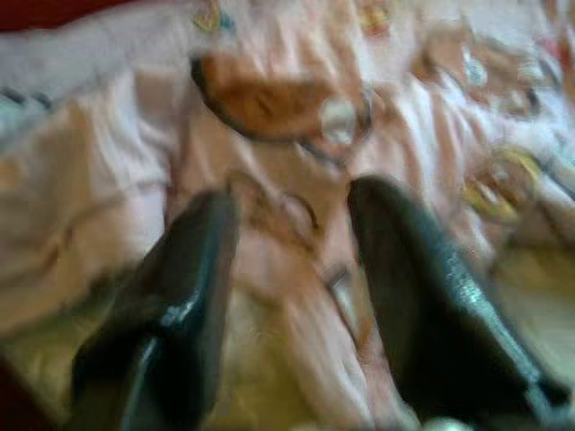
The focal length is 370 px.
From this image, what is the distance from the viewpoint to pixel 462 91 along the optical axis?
44.8 centimetres

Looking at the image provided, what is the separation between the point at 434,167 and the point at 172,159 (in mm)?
219

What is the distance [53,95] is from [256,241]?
281 millimetres

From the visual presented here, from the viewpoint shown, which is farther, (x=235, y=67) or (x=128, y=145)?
(x=235, y=67)

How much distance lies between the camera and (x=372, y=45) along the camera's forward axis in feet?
1.774

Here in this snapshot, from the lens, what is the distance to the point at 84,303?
0.290 m

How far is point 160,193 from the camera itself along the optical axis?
0.955 ft

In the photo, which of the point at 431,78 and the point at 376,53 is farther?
the point at 376,53

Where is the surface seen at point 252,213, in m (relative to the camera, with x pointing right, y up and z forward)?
(-0.027, -0.001, 0.306)

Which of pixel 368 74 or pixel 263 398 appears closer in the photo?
pixel 263 398

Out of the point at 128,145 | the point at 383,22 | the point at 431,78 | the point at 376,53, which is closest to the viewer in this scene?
the point at 128,145

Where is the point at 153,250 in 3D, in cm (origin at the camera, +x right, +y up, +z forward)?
(-2.6, -0.8, 7.2)

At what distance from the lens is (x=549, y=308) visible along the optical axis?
29.2 cm

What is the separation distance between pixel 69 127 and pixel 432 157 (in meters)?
0.279

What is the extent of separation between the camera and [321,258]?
0.779ft

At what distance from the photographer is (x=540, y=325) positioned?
0.927 feet

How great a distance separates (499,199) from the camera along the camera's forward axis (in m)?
0.283

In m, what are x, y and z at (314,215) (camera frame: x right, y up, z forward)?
(0.025, -0.002, 0.299)

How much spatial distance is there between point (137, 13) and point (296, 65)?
23.9 centimetres

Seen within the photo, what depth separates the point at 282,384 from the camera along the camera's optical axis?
0.818 ft

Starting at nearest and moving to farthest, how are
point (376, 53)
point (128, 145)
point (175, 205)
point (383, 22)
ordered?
point (128, 145) < point (175, 205) < point (376, 53) < point (383, 22)

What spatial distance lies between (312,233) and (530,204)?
17.8 centimetres

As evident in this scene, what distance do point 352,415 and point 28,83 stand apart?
43.4cm
